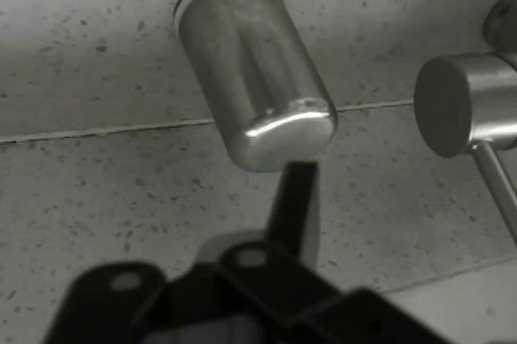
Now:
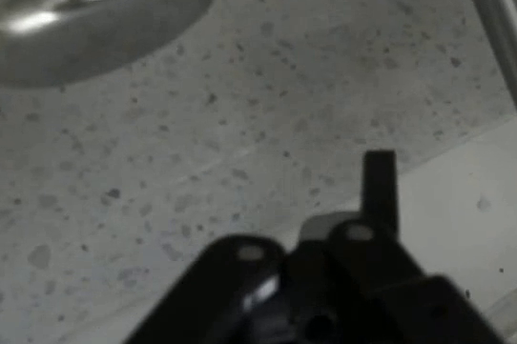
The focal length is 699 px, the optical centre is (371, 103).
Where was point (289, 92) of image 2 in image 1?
[363, 223]
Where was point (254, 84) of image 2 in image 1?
[342, 215]
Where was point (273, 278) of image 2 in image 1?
on the gripper
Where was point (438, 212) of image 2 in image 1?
[458, 309]
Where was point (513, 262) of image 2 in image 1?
out of view
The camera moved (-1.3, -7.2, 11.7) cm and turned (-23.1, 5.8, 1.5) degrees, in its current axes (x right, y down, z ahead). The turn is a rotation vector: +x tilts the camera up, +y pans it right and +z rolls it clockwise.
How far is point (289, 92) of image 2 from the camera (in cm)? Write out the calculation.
Same point in image 1: (363, 223)
Lens distortion: small
Without the rotation = (363, 223) rotated by (23.1, -5.8, -1.5) degrees = (290, -62)
Parallax in y = -62 - 92 = -154 px
Pixels from centre = -62 - 103 = -165 px
Depth = (focal length * move down - pixels from centre * move ahead) / parallax = (699 * (-7.2) - (-165) * 11.7) / (-154) = (-5032.8 - (-1930.5)) / (-154) = -3102.3 / (-154) = 20.1 cm
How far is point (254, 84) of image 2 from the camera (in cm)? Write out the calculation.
Same point in image 1: (342, 215)
Lens distortion: small
Without the rotation = (342, 215) rotated by (23.1, -5.8, -1.5) degrees = (268, -70)
Parallax in y = -70 - 84 = -154 px
Pixels from centre = -70 - 103 = -173 px
Depth = (focal length * move down - pixels from centre * move ahead) / parallax = (699 * (-7.2) - (-173) * 11.7) / (-154) = (-5032.8 - (-2024.1)) / (-154) = -3008.7 / (-154) = 19.5 cm
